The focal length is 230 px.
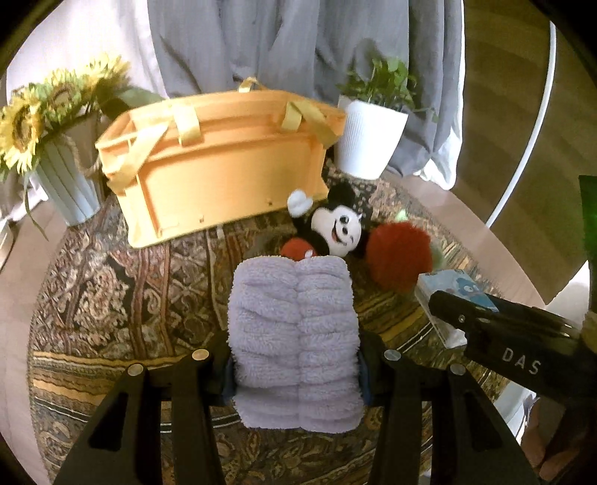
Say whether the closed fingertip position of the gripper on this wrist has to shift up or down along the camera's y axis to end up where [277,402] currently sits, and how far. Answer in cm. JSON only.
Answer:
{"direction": "down", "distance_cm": 2.1}

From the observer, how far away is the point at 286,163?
27.1 cm

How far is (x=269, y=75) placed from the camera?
34.5cm

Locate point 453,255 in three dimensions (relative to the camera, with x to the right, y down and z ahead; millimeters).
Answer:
(253, 3, 307)

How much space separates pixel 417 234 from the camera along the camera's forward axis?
21.0 centimetres

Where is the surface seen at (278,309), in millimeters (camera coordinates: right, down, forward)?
(-7, 21, 86)

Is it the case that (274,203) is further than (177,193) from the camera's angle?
Yes

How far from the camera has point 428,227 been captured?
34.7 centimetres

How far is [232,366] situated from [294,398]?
0.026 meters

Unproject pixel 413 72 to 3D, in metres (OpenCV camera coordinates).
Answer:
(0.254, -0.391, 0.329)

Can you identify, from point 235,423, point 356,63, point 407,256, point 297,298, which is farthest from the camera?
point 356,63

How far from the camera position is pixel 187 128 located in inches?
6.54

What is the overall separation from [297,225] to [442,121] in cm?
45.5

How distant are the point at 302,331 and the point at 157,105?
0.381m

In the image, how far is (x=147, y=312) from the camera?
0.188 metres

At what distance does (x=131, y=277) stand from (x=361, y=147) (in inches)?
16.45

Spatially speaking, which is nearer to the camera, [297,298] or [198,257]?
[297,298]

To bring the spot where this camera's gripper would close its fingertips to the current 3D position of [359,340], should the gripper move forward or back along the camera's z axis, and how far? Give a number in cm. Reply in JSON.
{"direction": "back", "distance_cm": 4.4}

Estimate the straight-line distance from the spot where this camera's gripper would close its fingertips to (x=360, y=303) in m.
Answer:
0.122

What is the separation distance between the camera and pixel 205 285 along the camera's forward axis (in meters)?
0.221

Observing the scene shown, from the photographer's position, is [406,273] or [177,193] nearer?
[406,273]

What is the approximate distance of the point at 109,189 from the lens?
31.4cm

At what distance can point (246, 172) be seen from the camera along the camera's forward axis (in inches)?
9.96

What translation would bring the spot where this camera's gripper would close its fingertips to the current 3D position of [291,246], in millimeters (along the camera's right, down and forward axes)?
(-4, -41, 85)

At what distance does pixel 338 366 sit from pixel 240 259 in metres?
0.192

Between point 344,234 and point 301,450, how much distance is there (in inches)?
8.14

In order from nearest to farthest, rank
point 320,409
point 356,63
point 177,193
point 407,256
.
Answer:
point 320,409 < point 407,256 < point 177,193 < point 356,63
